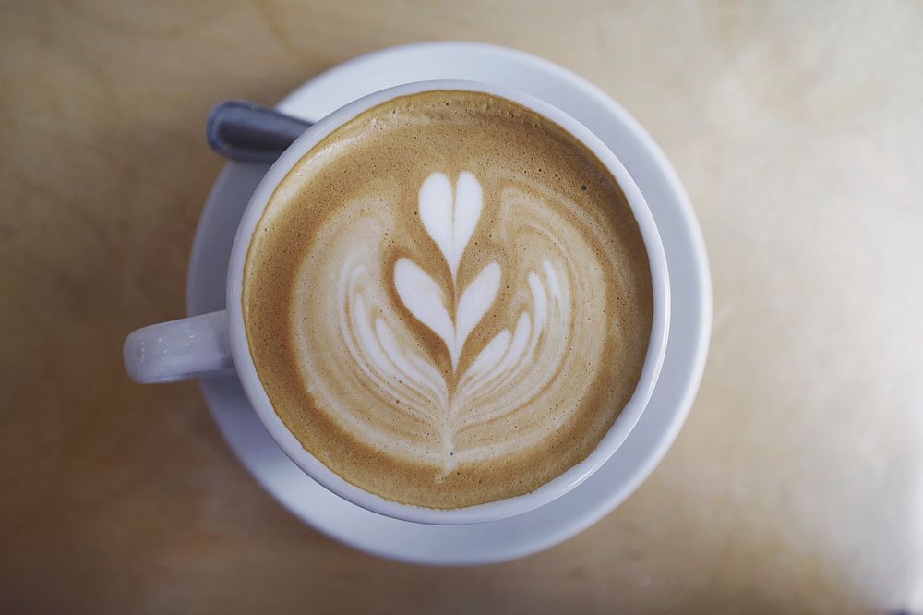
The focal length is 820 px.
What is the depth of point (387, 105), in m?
0.208
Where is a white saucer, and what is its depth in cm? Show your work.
Position in the image: (649, 423)
Edge pixels: (405, 560), (538, 61)
Size in the image = sqrt((538 - 405)^2 + (560 - 61)^2) = 516 px
Actual size: about 14.8 cm
Depth = focal length * actual size / size in the image = 820 * 14.8 / 516 = 23.5 cm
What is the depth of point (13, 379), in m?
0.263
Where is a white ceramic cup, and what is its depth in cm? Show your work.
Position in the image: (234, 350)
Edge pixels: (124, 346), (666, 309)
Size in the image = sqrt((666 - 124)^2 + (346 - 309)^2) = 543 px
Actual size: about 13.4 cm
Depth = focal length * actual size / size in the image = 820 * 13.4 / 543 = 20.2 cm
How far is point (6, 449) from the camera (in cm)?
26.2
